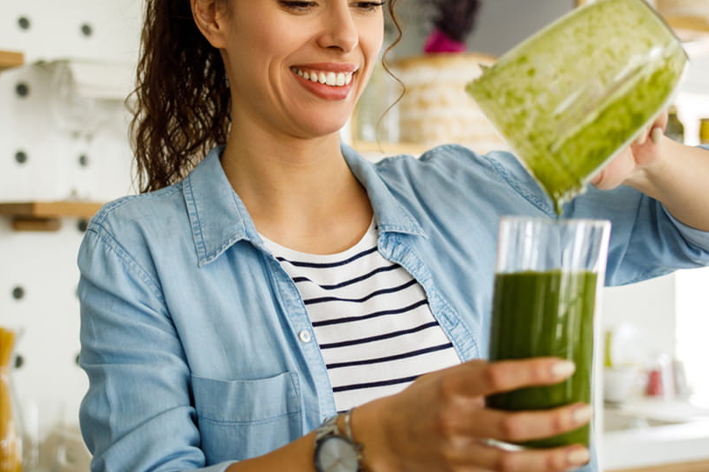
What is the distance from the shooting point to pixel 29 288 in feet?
7.03

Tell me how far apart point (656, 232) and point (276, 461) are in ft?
2.01

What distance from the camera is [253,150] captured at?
3.88 ft

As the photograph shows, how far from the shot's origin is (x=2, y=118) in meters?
2.10

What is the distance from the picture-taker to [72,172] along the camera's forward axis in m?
2.20

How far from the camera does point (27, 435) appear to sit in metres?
1.99

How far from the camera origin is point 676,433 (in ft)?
8.71

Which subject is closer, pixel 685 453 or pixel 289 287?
pixel 289 287

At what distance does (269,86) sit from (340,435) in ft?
1.54

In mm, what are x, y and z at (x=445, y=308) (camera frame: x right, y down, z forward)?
(103, 83, 1144)

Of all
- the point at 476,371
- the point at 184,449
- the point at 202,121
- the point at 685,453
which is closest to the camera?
the point at 476,371

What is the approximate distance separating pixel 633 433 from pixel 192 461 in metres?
1.89

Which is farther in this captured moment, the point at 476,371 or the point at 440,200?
the point at 440,200

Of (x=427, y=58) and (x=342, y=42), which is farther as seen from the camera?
(x=427, y=58)

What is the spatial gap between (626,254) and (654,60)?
0.51 metres

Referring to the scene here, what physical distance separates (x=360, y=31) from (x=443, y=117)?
1.27 meters

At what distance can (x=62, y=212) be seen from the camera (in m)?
1.97

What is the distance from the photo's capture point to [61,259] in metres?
2.19

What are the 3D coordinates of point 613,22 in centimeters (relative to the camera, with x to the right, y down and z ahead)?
(20, -16, 76)

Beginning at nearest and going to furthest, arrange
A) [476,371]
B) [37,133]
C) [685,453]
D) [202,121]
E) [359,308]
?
[476,371] < [359,308] < [202,121] < [37,133] < [685,453]

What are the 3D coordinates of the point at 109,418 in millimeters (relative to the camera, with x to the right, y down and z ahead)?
(-235, 175, 950)

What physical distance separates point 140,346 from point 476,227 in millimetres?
446

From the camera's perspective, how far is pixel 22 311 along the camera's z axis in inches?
84.3
